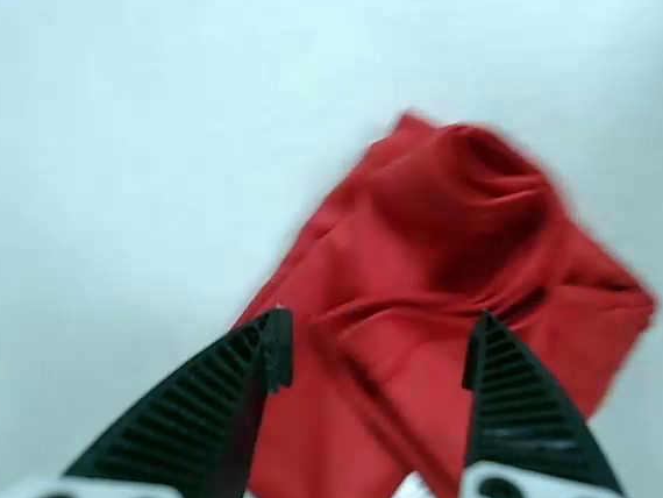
pixel (x=165, y=406) or the red shirt located at (x=444, y=274) in front: pixel (x=165, y=406)
the red shirt located at (x=444, y=274) / pixel (x=134, y=111) distance: 158 millimeters
true distance pixel (x=321, y=318) to pixel (x=596, y=98): 139 millimeters
pixel (x=321, y=318) depth value: 211 millimeters
viewer distance to pixel (x=49, y=218): 246 millimeters
